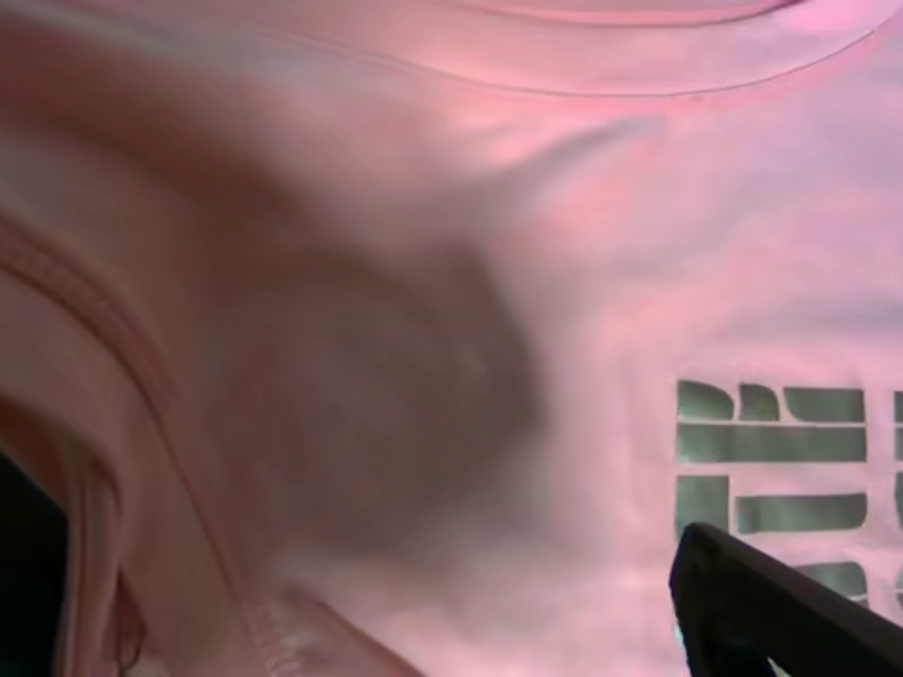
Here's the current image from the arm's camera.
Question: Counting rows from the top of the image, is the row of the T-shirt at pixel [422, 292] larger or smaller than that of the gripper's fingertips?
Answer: smaller

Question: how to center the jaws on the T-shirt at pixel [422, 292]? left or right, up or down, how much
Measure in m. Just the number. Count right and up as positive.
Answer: +0.011, +0.027

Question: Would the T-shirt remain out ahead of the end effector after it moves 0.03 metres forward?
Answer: yes

